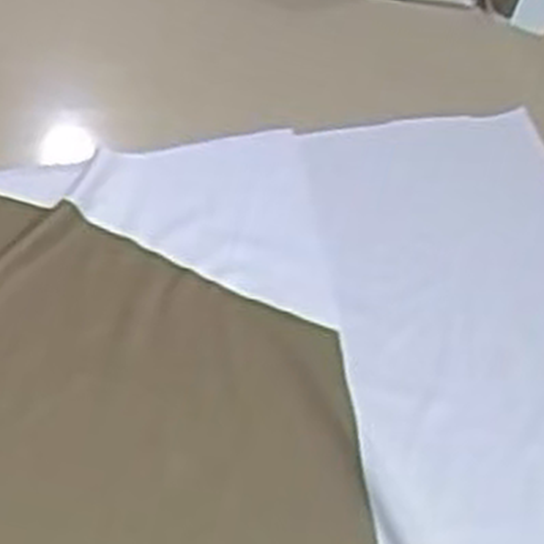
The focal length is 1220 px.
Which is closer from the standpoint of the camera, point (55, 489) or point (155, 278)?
point (55, 489)

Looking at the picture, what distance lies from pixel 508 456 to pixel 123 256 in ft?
0.718

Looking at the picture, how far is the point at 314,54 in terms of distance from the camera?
0.795 m

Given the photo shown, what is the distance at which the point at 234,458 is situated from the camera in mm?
574

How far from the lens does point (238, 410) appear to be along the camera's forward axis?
1.944 feet

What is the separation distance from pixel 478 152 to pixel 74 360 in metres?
0.283

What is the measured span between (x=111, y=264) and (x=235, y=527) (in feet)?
0.529

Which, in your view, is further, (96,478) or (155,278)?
(155,278)

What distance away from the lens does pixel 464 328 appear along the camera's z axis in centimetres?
64.1

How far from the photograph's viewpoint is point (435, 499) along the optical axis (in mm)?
579

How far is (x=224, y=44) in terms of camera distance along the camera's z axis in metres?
0.795

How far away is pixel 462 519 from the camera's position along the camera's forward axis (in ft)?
1.881

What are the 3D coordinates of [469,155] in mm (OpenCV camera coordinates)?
(115, -68, 734)

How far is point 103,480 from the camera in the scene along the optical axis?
56.1 centimetres

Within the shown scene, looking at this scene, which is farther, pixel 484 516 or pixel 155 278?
pixel 155 278

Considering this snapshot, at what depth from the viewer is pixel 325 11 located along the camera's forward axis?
0.812 m

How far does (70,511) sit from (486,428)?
0.205m

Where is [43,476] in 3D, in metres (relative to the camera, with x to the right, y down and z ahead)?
(-0.106, 0.095, 0.558)

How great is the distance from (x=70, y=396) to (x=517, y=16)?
41.6cm

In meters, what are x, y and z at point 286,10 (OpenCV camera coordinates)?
(0.009, -0.171, 0.806)

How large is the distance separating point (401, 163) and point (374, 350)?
0.461 ft
